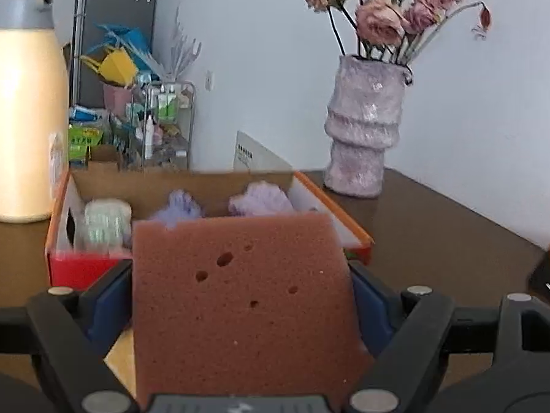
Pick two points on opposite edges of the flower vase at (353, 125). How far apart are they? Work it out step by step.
Actual span ≈ 13.1 cm
Edges: (326, 121), (399, 134)
Apparent span = √((399 - 326)² + (134 - 121)²) = 74 px
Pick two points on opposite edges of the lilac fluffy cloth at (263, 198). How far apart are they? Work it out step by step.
Actual span ≈ 8.0 cm
Edges: (229, 200), (287, 197)
Apparent span = √((287 - 229)² + (200 - 197)²) = 58 px
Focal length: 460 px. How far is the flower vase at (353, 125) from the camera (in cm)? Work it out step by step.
Depth = focal length · actual span / apparent span = 460 · 13.1 / 74 = 81.4 cm
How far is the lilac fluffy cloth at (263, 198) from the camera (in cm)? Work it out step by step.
Depth = focal length · actual span / apparent span = 460 · 8.0 / 58 = 63.4 cm
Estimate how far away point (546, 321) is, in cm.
7.4
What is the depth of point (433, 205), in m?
0.803
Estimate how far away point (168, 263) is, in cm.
12.3
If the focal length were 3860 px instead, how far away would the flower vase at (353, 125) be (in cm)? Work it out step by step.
Depth = focal length · actual span / apparent span = 3860 · 13.1 / 74 = 683.3 cm
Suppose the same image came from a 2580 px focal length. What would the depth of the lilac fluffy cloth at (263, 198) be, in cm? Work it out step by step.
Depth = focal length · actual span / apparent span = 2580 · 8.0 / 58 = 355.9 cm
